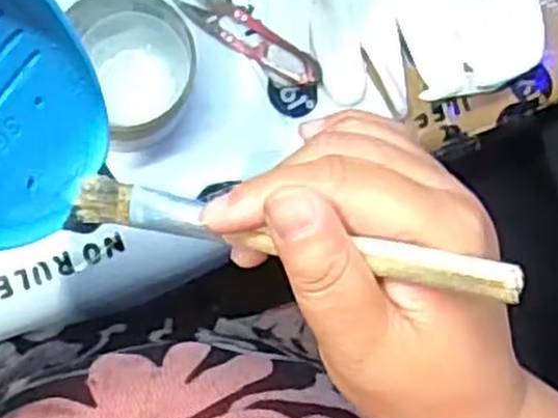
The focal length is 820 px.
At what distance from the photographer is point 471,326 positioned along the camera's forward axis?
0.257 m

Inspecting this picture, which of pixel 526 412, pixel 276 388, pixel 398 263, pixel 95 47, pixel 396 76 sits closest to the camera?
pixel 398 263

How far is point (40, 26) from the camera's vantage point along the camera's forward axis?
259mm

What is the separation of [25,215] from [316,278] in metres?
0.116

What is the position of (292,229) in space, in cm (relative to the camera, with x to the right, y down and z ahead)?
(0.4, 0.6, 23.5)

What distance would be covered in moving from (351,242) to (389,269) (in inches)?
0.52

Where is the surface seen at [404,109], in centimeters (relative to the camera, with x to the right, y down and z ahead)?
(7.7, -6.2, 52.1)

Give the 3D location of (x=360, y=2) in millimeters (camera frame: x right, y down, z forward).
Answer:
(51, -131, 528)

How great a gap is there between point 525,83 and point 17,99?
379 mm

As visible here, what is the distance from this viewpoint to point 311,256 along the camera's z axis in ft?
0.771

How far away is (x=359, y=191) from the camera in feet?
0.803

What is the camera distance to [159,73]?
1.612ft

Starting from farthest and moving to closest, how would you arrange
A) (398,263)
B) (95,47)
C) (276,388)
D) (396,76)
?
(396,76) > (95,47) > (276,388) > (398,263)

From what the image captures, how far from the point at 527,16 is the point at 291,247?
360mm

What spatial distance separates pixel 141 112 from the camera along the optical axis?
49.7cm

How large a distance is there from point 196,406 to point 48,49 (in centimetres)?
15.2

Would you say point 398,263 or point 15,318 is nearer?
point 398,263

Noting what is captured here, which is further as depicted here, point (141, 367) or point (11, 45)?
point (141, 367)

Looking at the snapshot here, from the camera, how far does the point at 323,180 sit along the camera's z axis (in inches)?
9.61

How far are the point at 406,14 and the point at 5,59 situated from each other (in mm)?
331

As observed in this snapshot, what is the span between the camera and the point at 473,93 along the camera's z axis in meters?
0.530

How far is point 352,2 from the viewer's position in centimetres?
52.6

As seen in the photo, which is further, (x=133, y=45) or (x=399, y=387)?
(x=133, y=45)
